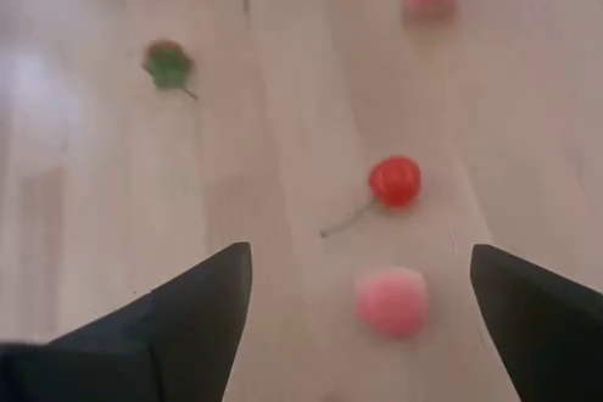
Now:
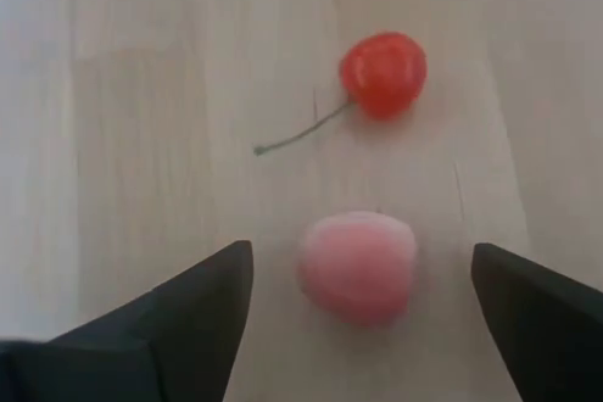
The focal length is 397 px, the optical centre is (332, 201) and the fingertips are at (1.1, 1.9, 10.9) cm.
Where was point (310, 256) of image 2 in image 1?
[361, 296]
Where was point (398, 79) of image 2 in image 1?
[405, 183]
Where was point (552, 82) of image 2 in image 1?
[509, 174]
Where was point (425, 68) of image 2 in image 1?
[420, 175]
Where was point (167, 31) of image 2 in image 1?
[258, 163]
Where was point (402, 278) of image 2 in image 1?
[420, 306]
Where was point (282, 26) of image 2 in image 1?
[328, 155]
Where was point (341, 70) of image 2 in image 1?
[368, 180]
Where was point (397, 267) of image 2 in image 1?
[416, 300]
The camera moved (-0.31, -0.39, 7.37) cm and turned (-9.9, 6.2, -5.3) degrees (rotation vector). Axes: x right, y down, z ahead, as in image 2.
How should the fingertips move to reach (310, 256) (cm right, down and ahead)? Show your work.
Same point in image 1: (361, 296)
Lens distortion: small
Corrected for the turn = (361, 296) rotated by (9.9, -6.2, 5.3) degrees = (312, 226)
Disparity in y = 226 − 256 = -30 px
Pixels from centre = 226 − 201 = 25 px
Depth = (focal length × move down − pixels from centre × move ahead) / disparity = (397 × (-0.39) − 25 × 7.37) / (-30) = (-154.83 − 184.25) / (-30) = -339.08 / (-30) = 11.3 cm
Right of the camera = (x − centre x) × depth / focal length = (310 − 332) × 11.3 / 397 = -0.6 cm
Down from the camera = (y − centre y) × depth / focal length = (256 − 201) × 11.3 / 397 = 1.6 cm
From the fingertips = (right, down, depth) − fingertips = (-0.6, 1.6, 11.3) − (1.1, 1.9, 10.9) = (-1.7, -0.3, 0.4) cm
Between the fingers? yes
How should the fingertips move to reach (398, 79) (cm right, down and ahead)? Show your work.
Same point in image 1: (405, 183)
Lens distortion: small
Corrected for the turn = (405, 183) rotated by (9.9, -6.2, 5.3) degrees = (367, 119)
Disparity in y = 119 − 79 = 40 px
Pixels from centre = 119 − 201 = -82 px
Depth = (focal length × move down − pixels from centre × move ahead) / disparity = (397 × (-0.39) − (-82) × 7.37) / 40 = (-154.83 − (-604.34)) / 40 = 449.51 / 40 = 11.2 cm
Right of the camera = (x − centre x) × depth / focal length = (398 − 332) × 11.2 / 397 = 1.9 cm
Down from the camera = (y − centre y) × depth / focal length = (79 − 201) × 11.2 / 397 = -3.4 cm
From the fingertips = (right, down, depth) − fingertips = (1.9, -3.4, 11.2) − (1.1, 1.9, 10.9) = (0.8, -5.3, 0.3) cm
Between the fingers? no
